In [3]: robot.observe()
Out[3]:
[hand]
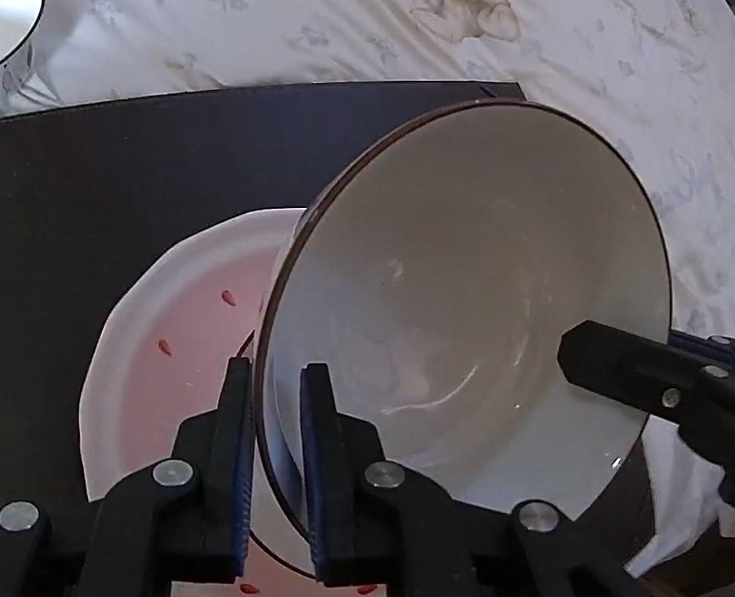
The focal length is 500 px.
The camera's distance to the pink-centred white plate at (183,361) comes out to eight inches.
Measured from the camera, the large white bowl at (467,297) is five inches away.
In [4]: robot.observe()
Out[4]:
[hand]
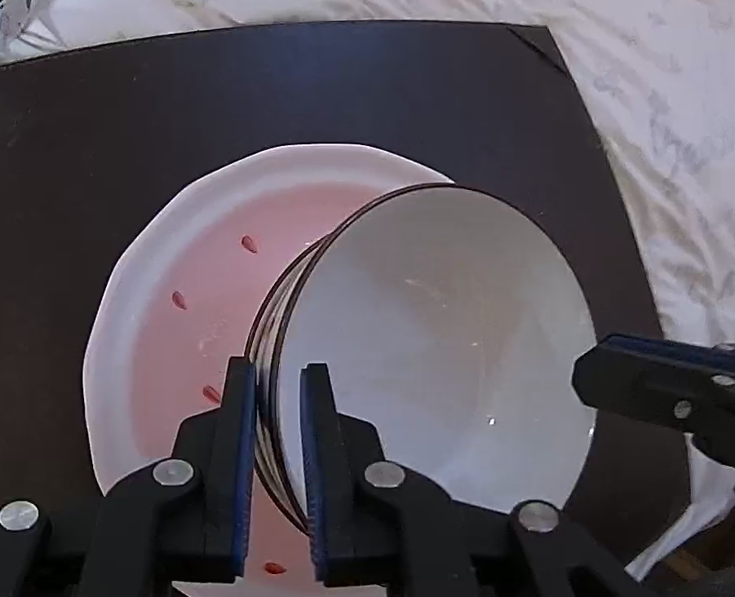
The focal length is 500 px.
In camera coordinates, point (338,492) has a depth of three inches.
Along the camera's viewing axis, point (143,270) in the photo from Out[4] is seven inches out.
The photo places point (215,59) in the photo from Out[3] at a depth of eleven inches.
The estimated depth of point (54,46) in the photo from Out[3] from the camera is nine inches.
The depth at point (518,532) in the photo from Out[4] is three inches.
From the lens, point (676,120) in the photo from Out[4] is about fourteen inches away.
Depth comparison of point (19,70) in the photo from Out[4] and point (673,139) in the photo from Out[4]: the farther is point (673,139) in the photo from Out[4].
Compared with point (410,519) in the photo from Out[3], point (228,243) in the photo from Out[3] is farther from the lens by five inches.
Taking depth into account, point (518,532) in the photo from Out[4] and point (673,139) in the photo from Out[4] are sixteen inches apart.
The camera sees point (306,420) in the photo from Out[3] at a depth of four inches.
